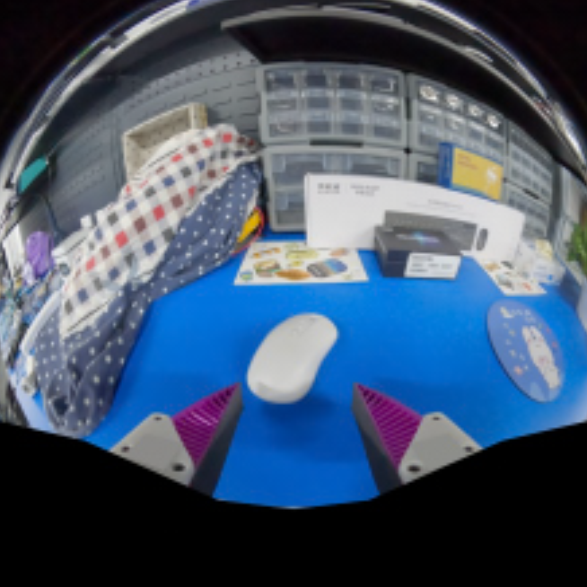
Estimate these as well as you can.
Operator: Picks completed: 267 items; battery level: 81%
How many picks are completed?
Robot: 267 items have been picked.
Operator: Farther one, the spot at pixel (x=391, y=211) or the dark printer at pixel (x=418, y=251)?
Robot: The spot at pixel (x=391, y=211).
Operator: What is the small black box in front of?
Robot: The long white box.
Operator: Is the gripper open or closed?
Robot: It's open.
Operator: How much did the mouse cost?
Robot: Can't tell from the photo.
